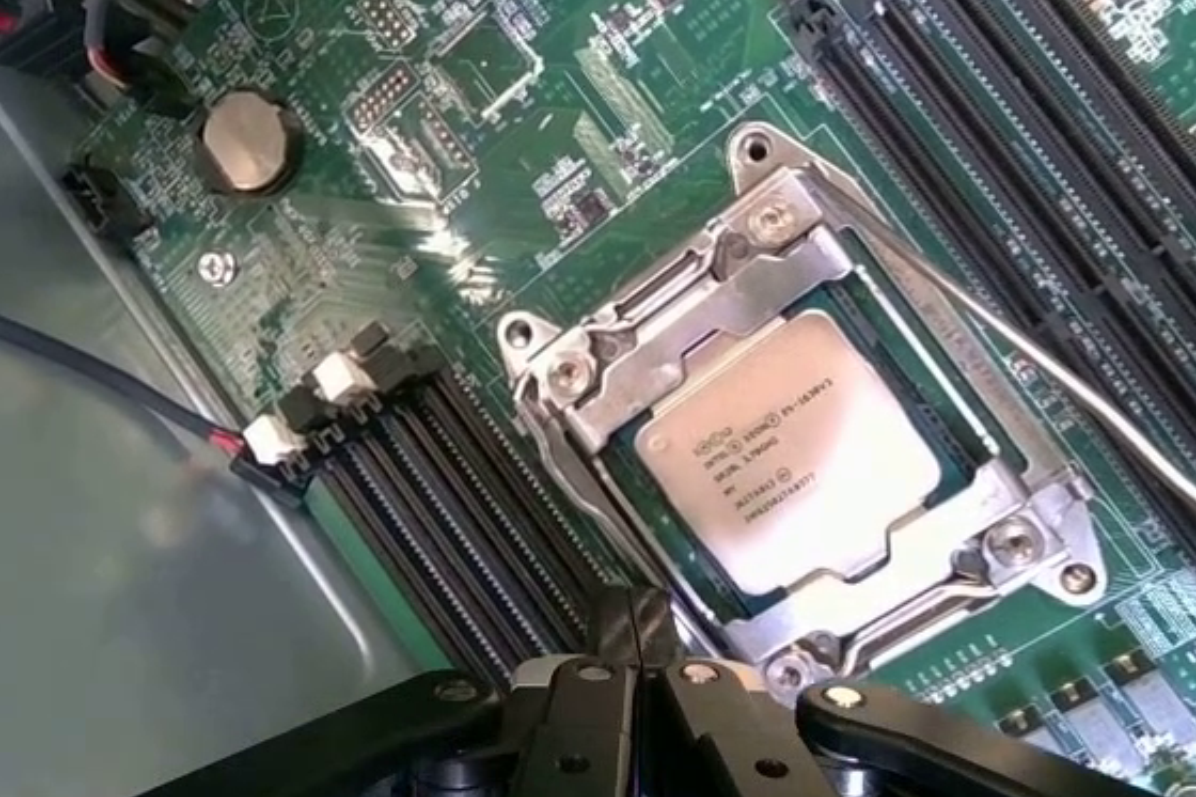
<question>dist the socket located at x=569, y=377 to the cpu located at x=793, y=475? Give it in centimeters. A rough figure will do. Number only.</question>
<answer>4</answer>
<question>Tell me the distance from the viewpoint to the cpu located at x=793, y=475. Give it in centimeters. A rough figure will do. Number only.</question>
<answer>15</answer>
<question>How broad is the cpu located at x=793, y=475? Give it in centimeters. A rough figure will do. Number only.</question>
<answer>4</answer>
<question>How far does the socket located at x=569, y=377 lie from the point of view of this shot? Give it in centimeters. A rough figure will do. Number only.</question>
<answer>16</answer>
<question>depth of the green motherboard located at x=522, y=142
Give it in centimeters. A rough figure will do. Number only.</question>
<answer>16</answer>
